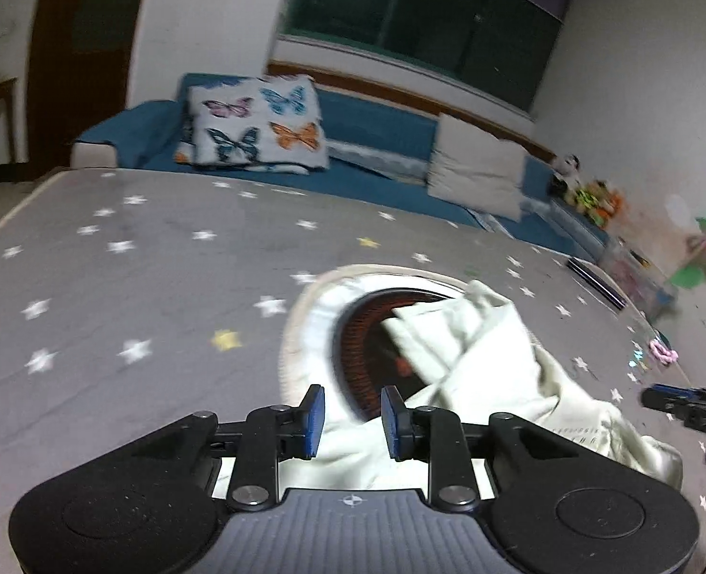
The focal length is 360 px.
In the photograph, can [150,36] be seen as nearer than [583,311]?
No

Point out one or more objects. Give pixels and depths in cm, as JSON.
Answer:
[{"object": "table", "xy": [114, 277], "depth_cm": 29.1}, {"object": "pale cream garment", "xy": [490, 383], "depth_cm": 26.2}]

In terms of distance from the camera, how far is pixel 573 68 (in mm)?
1887

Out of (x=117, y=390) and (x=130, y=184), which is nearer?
(x=117, y=390)

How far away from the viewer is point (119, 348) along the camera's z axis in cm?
23.5

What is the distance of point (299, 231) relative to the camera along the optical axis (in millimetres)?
444

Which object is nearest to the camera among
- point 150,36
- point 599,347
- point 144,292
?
point 144,292

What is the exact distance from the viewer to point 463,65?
2211mm

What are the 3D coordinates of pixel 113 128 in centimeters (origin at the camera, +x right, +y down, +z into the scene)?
(-89.6, -61.0, 101.3)

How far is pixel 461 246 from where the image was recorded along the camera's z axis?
54.1 centimetres

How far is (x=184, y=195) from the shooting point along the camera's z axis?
0.45 metres

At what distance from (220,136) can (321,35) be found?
1384mm

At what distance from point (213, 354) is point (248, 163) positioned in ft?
4.14

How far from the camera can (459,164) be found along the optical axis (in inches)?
67.79

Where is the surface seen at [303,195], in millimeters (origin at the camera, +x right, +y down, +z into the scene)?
(-77, -143, 538)

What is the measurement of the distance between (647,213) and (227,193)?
2.01 m

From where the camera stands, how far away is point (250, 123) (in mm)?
1346

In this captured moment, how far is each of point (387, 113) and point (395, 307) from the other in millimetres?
1607
